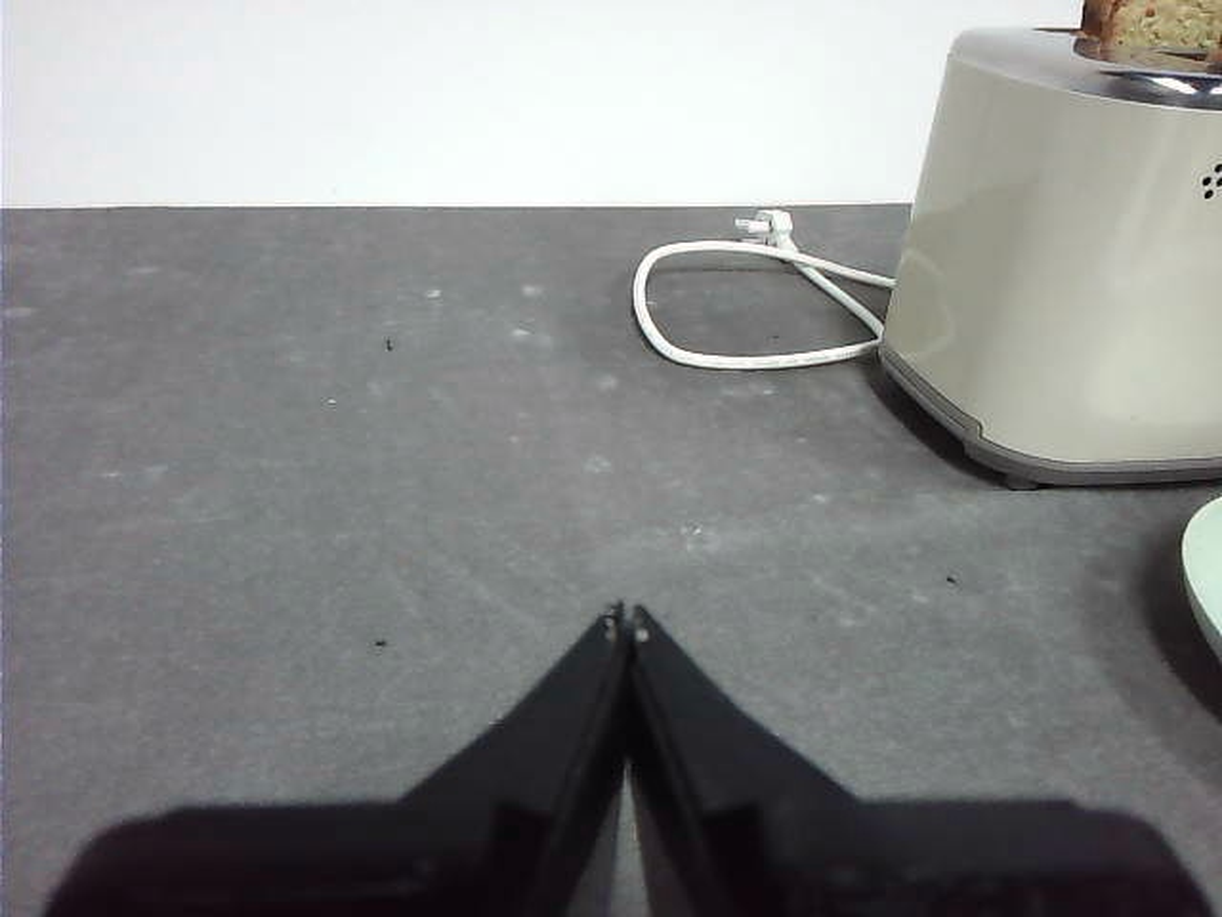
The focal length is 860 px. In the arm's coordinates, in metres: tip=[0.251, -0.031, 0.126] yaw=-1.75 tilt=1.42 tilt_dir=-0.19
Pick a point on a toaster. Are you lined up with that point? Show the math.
Toaster: pixel (1054, 316)
Spot straight below the gripper: below the picture
Error right in the picture: about 0.179 m
Error up in the picture: about 0.236 m
Picture right, in the arm's axes = (cos(yaw), sin(yaw)) = (cos(-1.75), sin(-1.75)) = (-0.178, -0.984)
Picture up, in the arm's axes = (-sin(yaw), cos(yaw)) = (0.984, -0.178)
Move = error right * picture right + error up * picture up = 0.179 * (-0.178, -0.984) + 0.236 * (0.984, -0.178) = (0.200, -0.218) m
New position = tip + move = (0.251, -0.031) + (0.200, -0.218) = (0.451, -0.249) m
Distance to move = sqrt(0.200^2 + (-0.218)^2) = 0.296 m
Lined up (within 0.02 m)? 0.296 >= 0.02, so no
